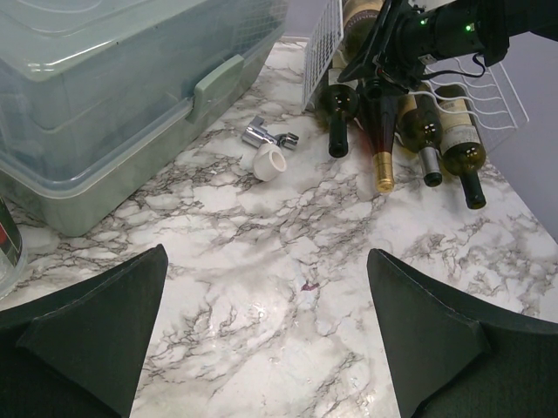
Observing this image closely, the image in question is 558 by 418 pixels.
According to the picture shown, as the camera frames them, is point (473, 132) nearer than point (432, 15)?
No

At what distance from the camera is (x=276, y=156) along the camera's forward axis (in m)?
0.46

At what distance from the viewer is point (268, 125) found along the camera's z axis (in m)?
0.56

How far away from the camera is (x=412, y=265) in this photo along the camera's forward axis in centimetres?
51.4

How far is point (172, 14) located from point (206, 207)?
0.22 m

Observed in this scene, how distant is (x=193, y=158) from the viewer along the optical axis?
1.532ft

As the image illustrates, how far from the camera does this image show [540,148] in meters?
0.72

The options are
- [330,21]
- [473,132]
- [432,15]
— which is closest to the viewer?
[432,15]

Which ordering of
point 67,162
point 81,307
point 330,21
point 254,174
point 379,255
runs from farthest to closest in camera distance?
point 330,21 > point 254,174 > point 67,162 > point 379,255 > point 81,307

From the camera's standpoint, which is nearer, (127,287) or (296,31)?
(127,287)

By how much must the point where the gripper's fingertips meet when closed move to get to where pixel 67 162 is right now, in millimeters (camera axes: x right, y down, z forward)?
(-154, -57, 105)

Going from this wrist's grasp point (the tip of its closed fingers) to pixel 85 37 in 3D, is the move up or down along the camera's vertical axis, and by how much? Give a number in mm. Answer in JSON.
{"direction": "up", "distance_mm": 133}

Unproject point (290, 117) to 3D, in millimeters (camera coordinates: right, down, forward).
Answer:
(15, -166, 588)

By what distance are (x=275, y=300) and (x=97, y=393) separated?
1.040ft

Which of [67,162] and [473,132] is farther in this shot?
[473,132]

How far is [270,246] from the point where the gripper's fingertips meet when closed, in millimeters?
292

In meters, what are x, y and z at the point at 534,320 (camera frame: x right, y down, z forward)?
(0.057, 0.024, 0.076)

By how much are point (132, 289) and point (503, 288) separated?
0.62 m

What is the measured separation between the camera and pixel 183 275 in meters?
0.38

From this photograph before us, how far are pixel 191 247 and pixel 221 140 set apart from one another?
7.09 inches

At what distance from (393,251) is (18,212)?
47.4 centimetres

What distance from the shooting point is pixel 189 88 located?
352 mm

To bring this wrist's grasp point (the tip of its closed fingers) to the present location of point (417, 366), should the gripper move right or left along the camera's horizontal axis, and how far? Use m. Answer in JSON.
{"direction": "right", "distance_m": 0.045}

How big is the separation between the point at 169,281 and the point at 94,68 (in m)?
0.22

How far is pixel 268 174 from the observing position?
453 mm

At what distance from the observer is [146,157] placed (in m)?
0.35

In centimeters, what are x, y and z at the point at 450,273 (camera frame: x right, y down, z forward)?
(26.5, 9.5, 53.4)
